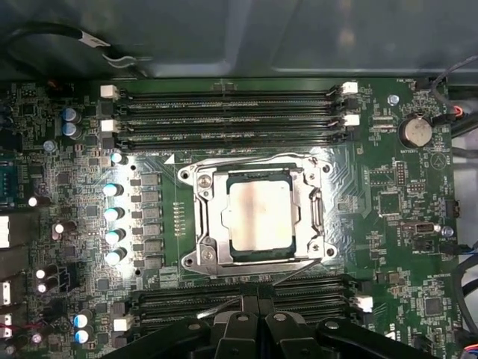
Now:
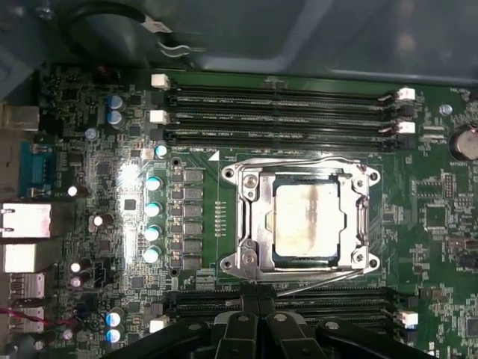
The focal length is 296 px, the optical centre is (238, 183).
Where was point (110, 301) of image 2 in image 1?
[78, 304]
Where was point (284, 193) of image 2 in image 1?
[237, 190]
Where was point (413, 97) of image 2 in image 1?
[355, 90]
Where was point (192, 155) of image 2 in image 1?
[148, 160]
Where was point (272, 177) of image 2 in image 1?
[226, 176]
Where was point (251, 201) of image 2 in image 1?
[207, 200]
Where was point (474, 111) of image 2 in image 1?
[422, 100]
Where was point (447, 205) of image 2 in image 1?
[400, 191]
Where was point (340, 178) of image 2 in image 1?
[291, 172]
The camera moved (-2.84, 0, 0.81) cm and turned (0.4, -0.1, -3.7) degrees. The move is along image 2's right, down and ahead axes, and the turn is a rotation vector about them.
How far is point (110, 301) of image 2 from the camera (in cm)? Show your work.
Same point in image 1: (78, 304)
Lens distortion: small
Without the rotation = (78, 304) rotated by (-0.4, 0.1, 3.7) degrees = (71, 296)
Parallax in x = 71 − 110 = -39 px
Pixels from centre = 71 − 238 = -167 px
Depth = (focal length × move right − pixels from centre × move ahead) / parallax = (296 × (-2.84) − (-167) × 0.81) / (-39) = (-840.64 − (-135.27)) / (-39) = -705.37 / (-39) = 18.1 cm
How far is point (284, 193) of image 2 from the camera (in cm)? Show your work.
Same point in image 1: (237, 190)
Lens distortion: small
Without the rotation = (237, 190) rotated by (-0.4, 0.1, 3.7) degrees = (237, 192)
Parallax in x = 237 − 284 = -47 px
Pixels from centre = 237 − 238 = -1 px
Depth = (focal length × move right − pixels from centre × move ahead) / parallax = (296 × (-2.84) − (-1) × 0.81) / (-47) = (-840.64 − (-0.81)) / (-47) = -839.83 / (-47) = 17.9 cm
